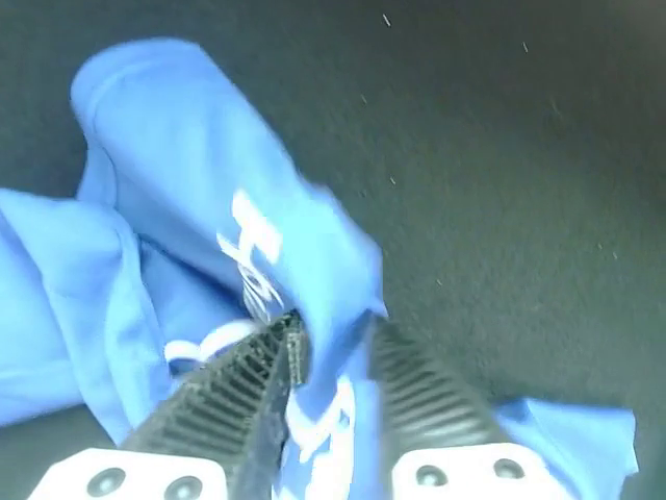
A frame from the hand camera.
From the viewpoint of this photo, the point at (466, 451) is 7.9 cm away.
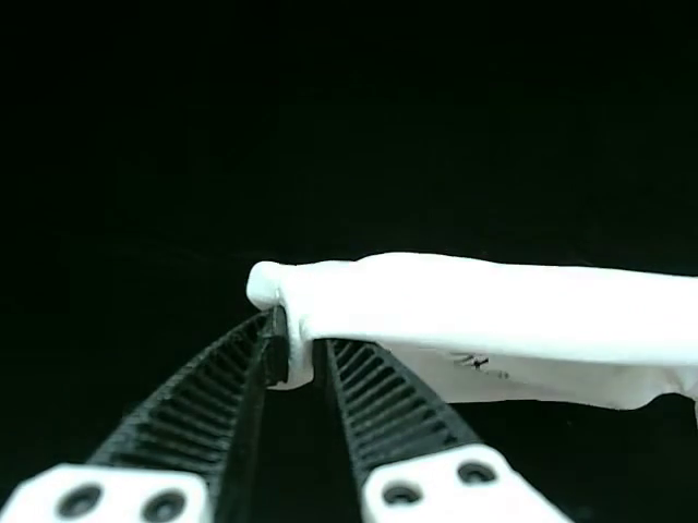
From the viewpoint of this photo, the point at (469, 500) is 7.1 cm away.
